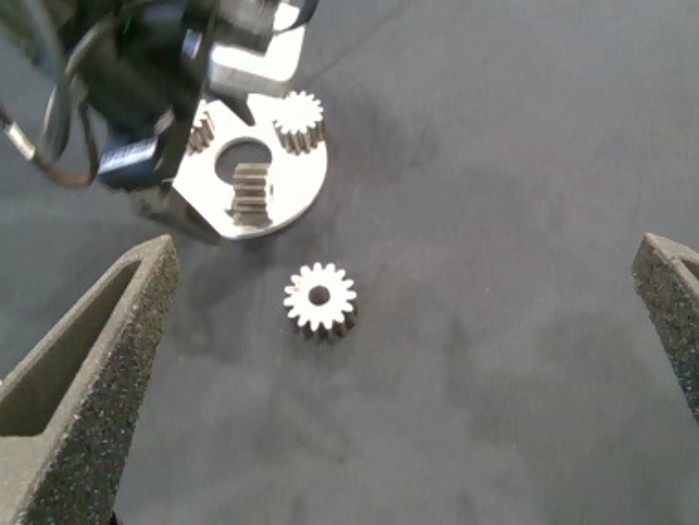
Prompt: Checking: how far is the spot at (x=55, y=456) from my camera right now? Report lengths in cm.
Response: 7.3

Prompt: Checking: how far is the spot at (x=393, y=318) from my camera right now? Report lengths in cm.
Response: 43.4

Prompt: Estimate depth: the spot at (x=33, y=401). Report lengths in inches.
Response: 3.4

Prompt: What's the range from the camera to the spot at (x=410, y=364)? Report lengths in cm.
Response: 41.9

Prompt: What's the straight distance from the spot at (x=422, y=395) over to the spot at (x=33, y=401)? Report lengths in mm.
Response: 345

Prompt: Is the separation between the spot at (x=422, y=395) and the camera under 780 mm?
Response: Yes.

